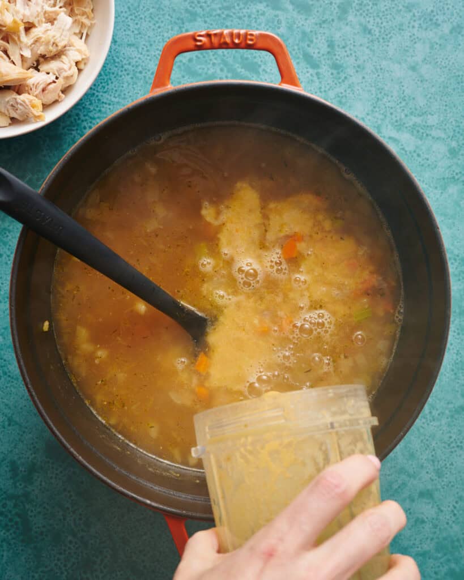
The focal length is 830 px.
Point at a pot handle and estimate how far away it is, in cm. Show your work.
Location: (220, 44)
Endpoints: (161, 54), (288, 51)
Apparent size = sqrt((288 - 161)**2 + (54 - 51)**2) = 127 px
Physical size ~ 7.7 cm
Distance = focal length * physical size / apparent size = 830 * 7.7 / 127 = 50.3 cm
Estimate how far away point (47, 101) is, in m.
0.548
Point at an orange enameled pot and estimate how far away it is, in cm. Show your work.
Location: (258, 111)
Endpoints: (54, 432), (367, 131)
Apparent size = sqrt((367 - 54)**2 + (432 - 131)**2) = 434 px
Physical size ~ 28.0 cm
Distance = focal length * physical size / apparent size = 830 * 28.0 / 434 = 53.5 cm
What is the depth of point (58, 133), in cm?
57.2
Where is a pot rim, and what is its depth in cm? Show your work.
Location: (187, 90)
Endpoints: (23, 376), (399, 160)
Apparent size = sqrt((399 - 23)**2 + (376 - 160)**2) = 434 px
Physical size ~ 26.2 cm
Distance = focal length * physical size / apparent size = 830 * 26.2 / 434 = 50.1 cm
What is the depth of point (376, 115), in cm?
58.0
